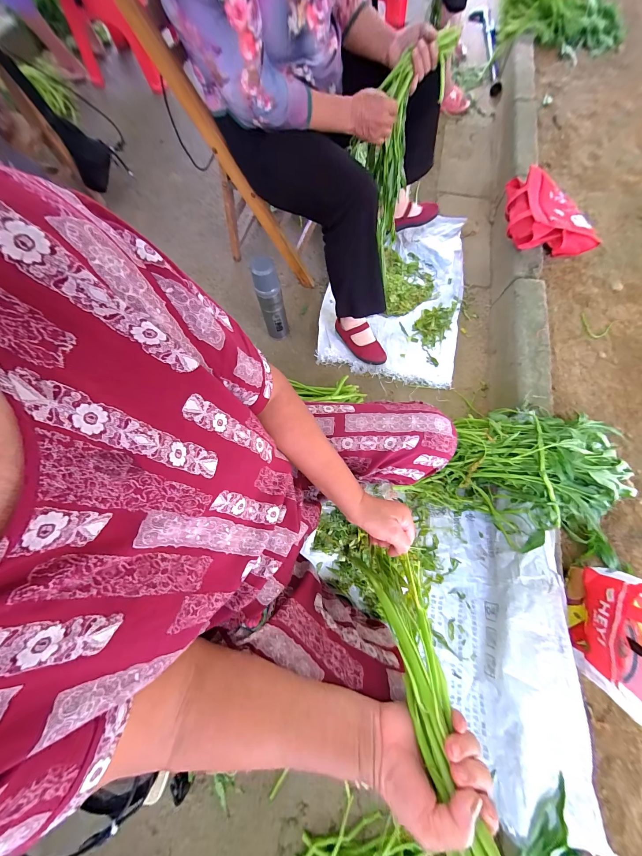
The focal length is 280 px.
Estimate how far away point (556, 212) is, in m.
0.891
